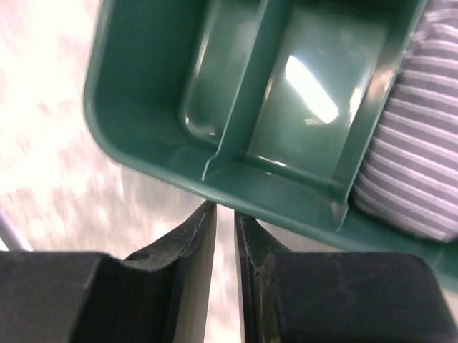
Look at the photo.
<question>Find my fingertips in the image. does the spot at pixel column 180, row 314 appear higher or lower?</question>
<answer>Lower</answer>
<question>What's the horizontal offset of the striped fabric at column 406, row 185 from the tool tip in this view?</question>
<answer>8.2 centimeters to the right</answer>
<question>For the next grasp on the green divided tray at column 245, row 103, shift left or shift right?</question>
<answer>Right</answer>
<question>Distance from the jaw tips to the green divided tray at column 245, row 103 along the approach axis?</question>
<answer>4.8 centimeters</answer>
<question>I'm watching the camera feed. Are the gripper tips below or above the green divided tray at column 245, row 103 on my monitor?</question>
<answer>Below</answer>
